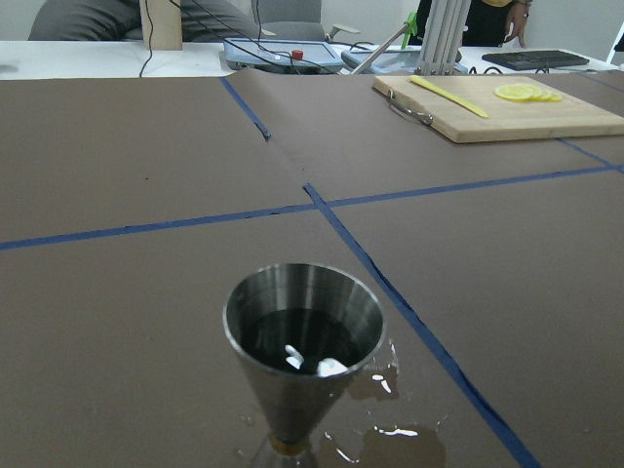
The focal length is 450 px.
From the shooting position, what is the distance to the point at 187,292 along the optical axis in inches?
12.03

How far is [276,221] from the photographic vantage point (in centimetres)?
38.8

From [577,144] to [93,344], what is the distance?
633 mm

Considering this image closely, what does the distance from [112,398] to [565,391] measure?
0.256 metres

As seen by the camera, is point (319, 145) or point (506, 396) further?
point (319, 145)

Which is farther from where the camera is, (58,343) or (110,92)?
(110,92)

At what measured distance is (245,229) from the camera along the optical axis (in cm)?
37.4

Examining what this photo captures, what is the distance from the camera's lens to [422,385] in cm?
26.1

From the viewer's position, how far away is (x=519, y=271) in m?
0.363

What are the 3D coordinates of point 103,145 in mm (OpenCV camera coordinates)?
(-218, -95, 474)

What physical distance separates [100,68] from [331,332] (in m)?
1.077

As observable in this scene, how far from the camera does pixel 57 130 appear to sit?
494mm

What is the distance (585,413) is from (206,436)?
21.0 cm

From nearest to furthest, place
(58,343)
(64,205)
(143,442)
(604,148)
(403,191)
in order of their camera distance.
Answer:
(143,442), (58,343), (64,205), (403,191), (604,148)

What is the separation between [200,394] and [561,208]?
0.397 metres

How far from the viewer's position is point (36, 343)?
25.9 centimetres

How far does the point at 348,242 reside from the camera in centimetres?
37.3

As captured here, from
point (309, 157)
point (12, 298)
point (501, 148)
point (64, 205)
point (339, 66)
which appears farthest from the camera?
point (339, 66)

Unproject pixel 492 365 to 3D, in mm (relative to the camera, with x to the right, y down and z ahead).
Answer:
(111, 79, 279)

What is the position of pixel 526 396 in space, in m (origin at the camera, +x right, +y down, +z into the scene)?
(0.124, 0.093, 0.262)

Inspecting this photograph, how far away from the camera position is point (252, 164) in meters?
0.472

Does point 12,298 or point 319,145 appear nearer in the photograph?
point 12,298

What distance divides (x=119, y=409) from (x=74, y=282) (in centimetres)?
11.1
